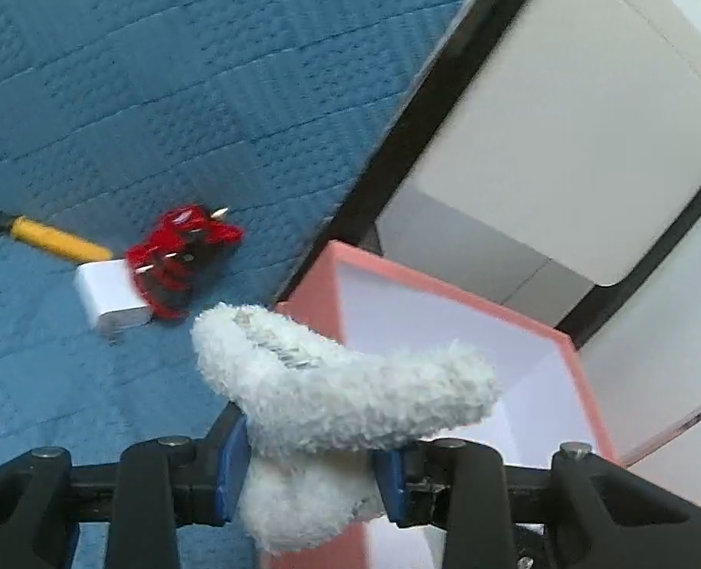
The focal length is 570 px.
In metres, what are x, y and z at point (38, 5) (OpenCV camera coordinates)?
(-0.233, -0.213, 0.355)

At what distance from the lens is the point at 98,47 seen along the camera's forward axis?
0.383 meters

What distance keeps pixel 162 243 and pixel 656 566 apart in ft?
1.525

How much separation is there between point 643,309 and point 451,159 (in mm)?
337

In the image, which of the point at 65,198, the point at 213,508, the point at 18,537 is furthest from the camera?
the point at 65,198

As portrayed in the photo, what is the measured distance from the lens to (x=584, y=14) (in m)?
0.403

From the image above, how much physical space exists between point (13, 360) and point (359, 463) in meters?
0.366

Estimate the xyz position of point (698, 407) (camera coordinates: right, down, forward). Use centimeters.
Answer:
(38.5, 13.3, 54.5)

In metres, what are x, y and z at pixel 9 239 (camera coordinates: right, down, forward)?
(-0.304, -0.041, 0.453)

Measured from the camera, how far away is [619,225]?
0.563 meters

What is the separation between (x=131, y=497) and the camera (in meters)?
0.080

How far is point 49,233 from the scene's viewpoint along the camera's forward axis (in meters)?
0.464

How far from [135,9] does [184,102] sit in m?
0.084

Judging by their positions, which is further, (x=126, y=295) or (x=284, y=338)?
(x=126, y=295)

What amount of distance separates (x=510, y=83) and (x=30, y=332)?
17.25 inches

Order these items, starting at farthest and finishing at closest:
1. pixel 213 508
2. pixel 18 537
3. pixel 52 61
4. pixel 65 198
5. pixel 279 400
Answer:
pixel 65 198
pixel 52 61
pixel 279 400
pixel 213 508
pixel 18 537

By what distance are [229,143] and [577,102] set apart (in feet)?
0.983

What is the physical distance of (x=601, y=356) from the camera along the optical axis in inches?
26.68

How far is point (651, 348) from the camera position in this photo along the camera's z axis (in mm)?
617

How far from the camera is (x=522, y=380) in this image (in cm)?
67.1

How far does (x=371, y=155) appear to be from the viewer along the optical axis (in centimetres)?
46.9

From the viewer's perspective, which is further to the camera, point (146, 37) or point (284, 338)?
point (146, 37)

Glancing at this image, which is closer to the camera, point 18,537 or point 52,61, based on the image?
point 18,537
